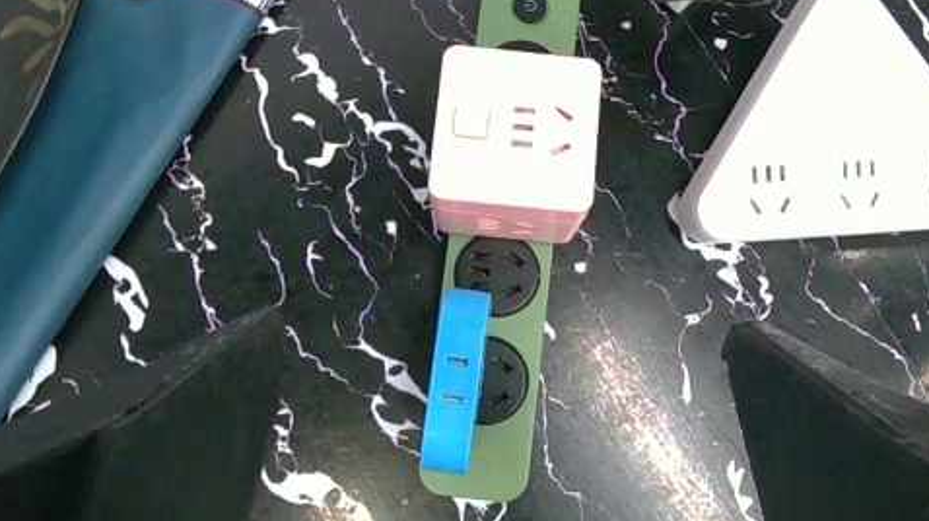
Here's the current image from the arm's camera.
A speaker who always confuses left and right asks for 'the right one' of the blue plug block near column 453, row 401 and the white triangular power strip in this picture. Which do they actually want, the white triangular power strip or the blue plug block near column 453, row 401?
the blue plug block
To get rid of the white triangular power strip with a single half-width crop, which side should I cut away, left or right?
right
